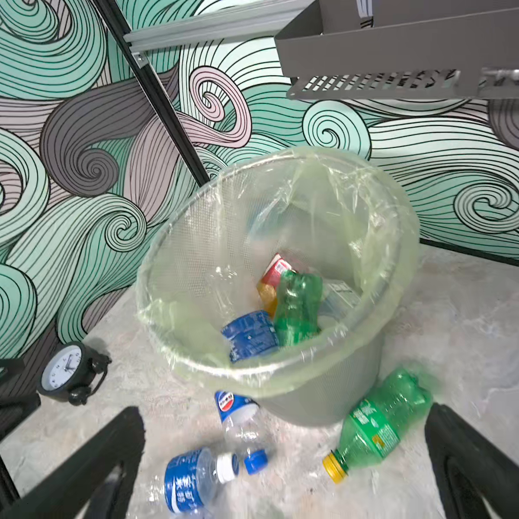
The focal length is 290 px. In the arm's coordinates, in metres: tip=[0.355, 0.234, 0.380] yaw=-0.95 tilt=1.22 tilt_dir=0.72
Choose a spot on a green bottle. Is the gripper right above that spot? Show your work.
Green bottle: pixel (298, 305)
Where the gripper would land: (357, 510)
Error right in the picture: about -0.032 m
Error up in the picture: about 0.189 m
Picture right, in the arm's axes = (cos(yaw), sin(yaw)) = (cos(-0.95), sin(-0.95)) = (0.582, -0.813)
Picture up, in the arm's axes = (-sin(yaw), cos(yaw)) = (0.813, 0.582)
Move = error right * picture right + error up * picture up = -0.032 * (0.582, -0.813) + 0.189 * (0.813, 0.582) = (0.135, 0.136) m
Goal = tip + move = (0.355, 0.234) + (0.135, 0.136) = (0.490, 0.370) m
Distance to move = sqrt(0.135^2 + 0.136^2) = 0.192 m
Lined up (within 0.02 m)? 0.192 >= 0.02, so no
